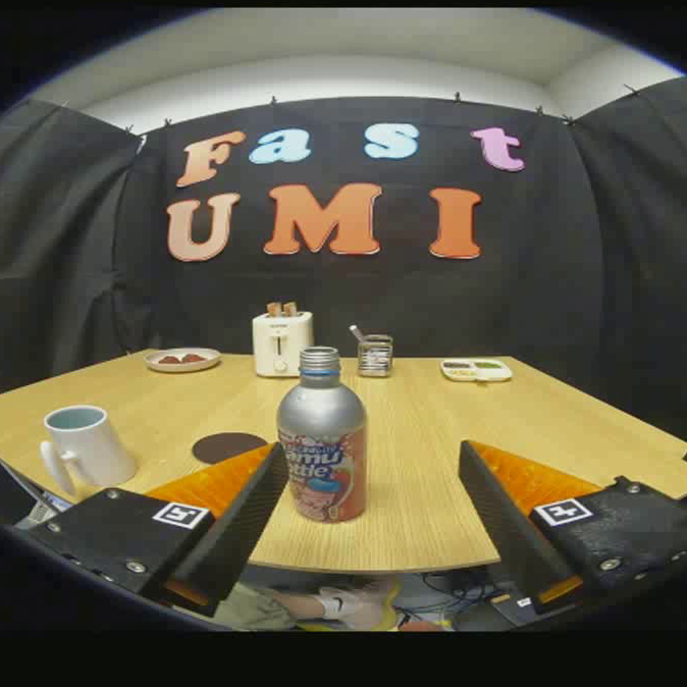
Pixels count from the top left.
Question: Nearer to camera: the toaster seen at (279, 333), or the plate seen at (212, 357)?
Answer: toaster

Question: How wide does the bottle seen at (320, 410) measure? [mm] No need to be exact. Leave out the unit.
Answer: 57

